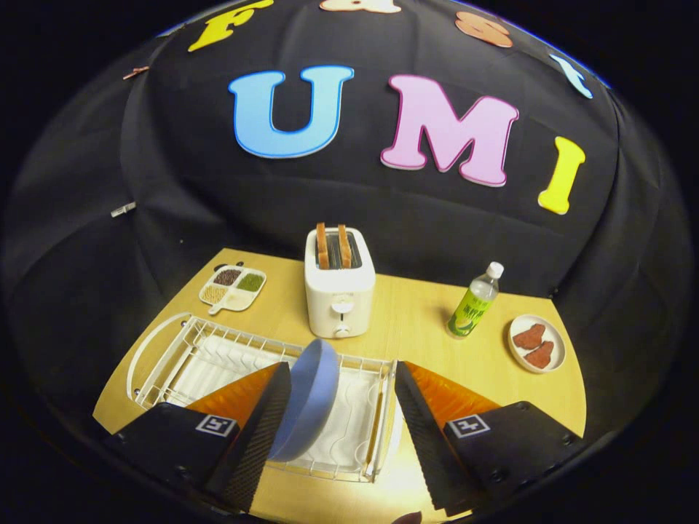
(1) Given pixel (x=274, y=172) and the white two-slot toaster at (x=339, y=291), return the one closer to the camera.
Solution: white two-slot toaster at (x=339, y=291)
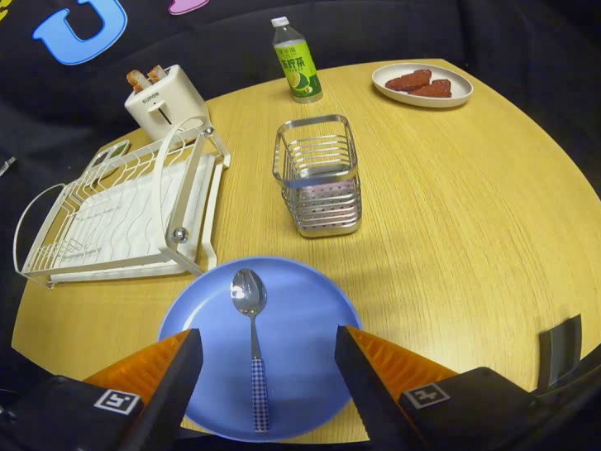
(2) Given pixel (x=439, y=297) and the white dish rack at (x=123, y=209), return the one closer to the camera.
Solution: pixel (x=439, y=297)
